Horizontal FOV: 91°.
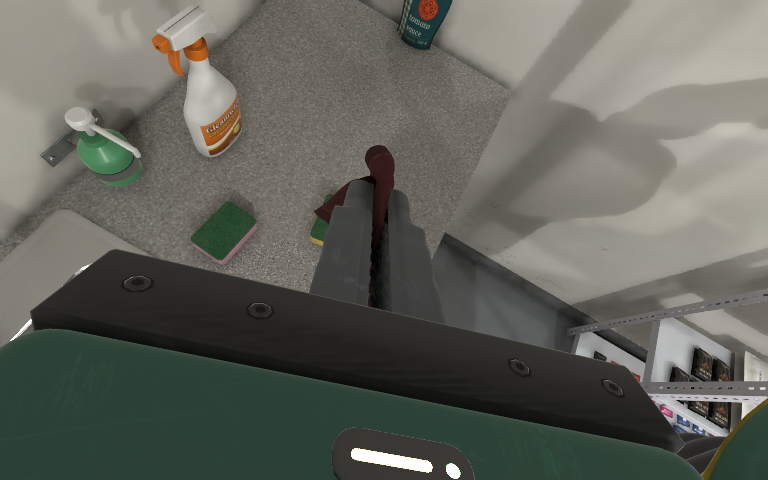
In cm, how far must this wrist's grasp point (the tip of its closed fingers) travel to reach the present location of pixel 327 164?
61.6

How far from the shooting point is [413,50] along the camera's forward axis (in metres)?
0.943

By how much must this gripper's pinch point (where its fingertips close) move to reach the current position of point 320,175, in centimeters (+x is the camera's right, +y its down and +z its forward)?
(-12.3, -11.4, 57.7)

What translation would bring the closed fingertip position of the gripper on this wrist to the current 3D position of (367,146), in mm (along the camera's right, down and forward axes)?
(-30, -185, 627)

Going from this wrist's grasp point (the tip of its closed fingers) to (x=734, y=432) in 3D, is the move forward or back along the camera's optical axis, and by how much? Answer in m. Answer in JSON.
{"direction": "forward", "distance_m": 0.163}

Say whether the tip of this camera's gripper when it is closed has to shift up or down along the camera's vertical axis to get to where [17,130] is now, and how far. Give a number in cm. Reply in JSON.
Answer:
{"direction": "up", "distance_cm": 13.6}

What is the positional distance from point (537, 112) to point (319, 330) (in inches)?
42.94

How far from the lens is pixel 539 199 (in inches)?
50.14

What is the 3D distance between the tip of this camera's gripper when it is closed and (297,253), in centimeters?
53.5

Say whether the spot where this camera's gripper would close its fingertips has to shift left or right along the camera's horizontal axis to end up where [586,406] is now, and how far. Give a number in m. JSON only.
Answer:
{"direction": "right", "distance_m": 0.042}

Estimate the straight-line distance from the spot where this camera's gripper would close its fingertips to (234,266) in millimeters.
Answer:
545

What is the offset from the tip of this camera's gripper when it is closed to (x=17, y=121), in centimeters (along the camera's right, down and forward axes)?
(-49.6, -14.6, 33.3)

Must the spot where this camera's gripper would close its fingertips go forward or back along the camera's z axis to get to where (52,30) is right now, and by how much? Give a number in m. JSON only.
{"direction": "forward", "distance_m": 0.312}

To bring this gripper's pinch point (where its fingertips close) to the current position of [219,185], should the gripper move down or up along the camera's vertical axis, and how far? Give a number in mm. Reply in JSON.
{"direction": "up", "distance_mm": 86}

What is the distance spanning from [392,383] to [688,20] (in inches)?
37.79

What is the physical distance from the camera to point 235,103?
0.672m

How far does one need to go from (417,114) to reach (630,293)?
116.7 centimetres

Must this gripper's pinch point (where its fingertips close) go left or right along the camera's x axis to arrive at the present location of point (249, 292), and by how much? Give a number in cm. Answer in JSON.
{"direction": "left", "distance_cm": 2.0}

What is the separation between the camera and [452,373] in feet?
0.221

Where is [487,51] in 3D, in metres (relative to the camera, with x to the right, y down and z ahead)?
(0.255, -0.465, 0.935)
